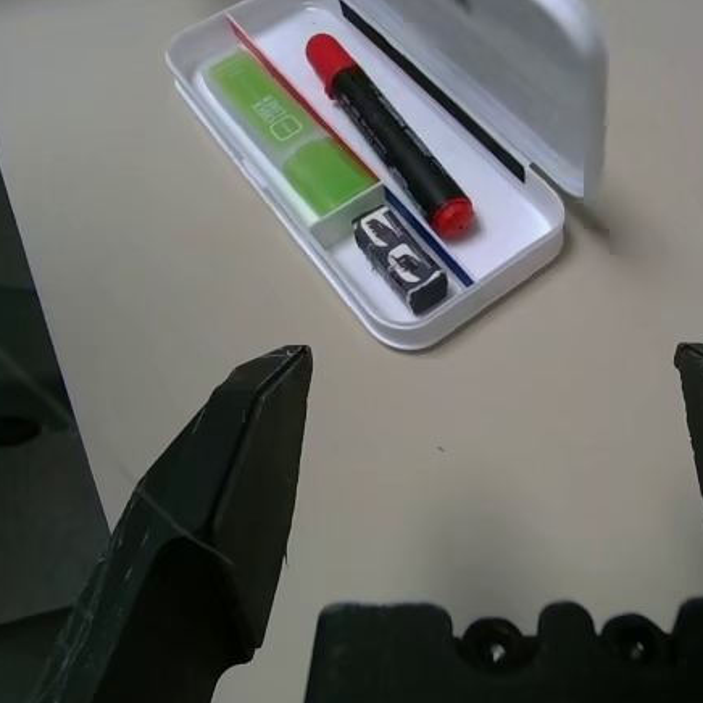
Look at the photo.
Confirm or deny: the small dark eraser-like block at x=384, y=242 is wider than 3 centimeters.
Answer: no
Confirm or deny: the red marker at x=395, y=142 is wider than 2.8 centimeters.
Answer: no
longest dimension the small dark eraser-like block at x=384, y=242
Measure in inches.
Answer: I'd say 1.7 inches.
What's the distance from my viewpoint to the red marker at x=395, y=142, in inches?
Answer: 9.9 inches.
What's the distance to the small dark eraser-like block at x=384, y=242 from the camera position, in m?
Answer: About 0.233 meters from the camera.
